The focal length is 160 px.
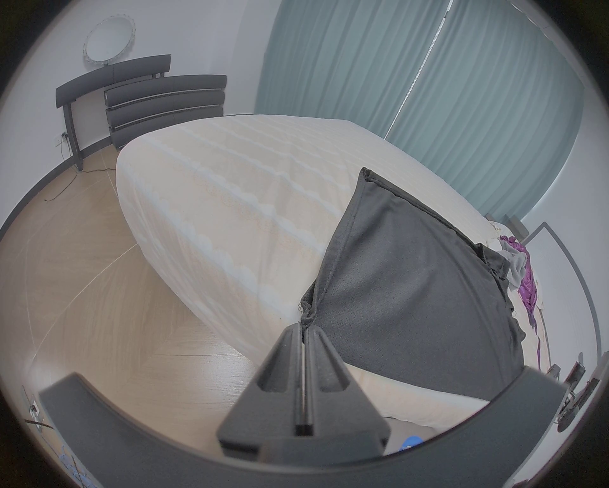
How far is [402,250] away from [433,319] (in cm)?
9.4

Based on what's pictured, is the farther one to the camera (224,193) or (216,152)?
(216,152)

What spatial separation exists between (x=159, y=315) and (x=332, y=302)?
569 mm

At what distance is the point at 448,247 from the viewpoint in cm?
27.0

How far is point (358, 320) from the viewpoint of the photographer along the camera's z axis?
0.411 feet

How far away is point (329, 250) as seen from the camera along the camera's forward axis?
0.564 feet

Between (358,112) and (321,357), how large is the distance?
186.0cm

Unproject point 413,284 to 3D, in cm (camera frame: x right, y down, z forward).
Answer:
(12.4, 4.6, 16.5)

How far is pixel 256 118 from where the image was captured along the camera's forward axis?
1.455ft

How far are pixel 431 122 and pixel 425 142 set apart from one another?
195 millimetres

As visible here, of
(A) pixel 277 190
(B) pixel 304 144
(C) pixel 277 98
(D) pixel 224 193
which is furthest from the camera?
(C) pixel 277 98

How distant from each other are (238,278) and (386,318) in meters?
0.140

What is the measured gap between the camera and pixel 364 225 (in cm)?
21.4

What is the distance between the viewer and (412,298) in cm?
15.2

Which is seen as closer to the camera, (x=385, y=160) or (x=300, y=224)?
(x=300, y=224)

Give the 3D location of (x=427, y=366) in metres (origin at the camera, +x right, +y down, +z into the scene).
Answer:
(0.120, 0.119, 0.114)

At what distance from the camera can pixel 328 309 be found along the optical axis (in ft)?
0.413

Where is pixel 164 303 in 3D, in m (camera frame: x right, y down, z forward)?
(-0.453, 0.190, 0.415)

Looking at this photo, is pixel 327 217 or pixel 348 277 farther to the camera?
pixel 327 217

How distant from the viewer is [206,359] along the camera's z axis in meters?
0.367

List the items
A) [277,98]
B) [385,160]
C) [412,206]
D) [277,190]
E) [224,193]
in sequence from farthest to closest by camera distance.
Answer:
1. [277,98]
2. [385,160]
3. [412,206]
4. [277,190]
5. [224,193]

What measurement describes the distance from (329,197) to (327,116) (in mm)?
1748

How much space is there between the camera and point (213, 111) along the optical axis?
134.8 cm
